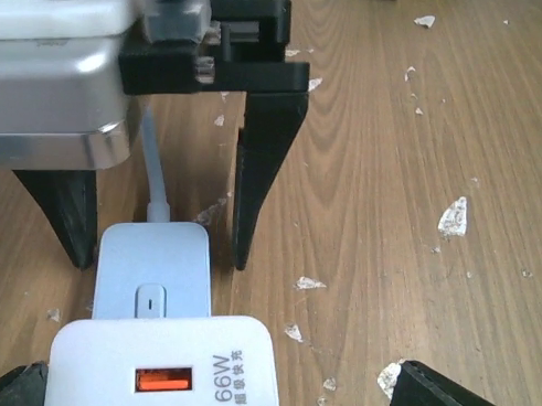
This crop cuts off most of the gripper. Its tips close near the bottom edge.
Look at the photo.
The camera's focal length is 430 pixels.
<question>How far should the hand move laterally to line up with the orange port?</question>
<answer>Roughly 1 centimeter left.</answer>
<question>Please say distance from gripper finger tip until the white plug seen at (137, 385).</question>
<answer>Close to 2 centimeters.</answer>
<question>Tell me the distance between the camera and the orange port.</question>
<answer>Approximately 9 centimeters.</answer>
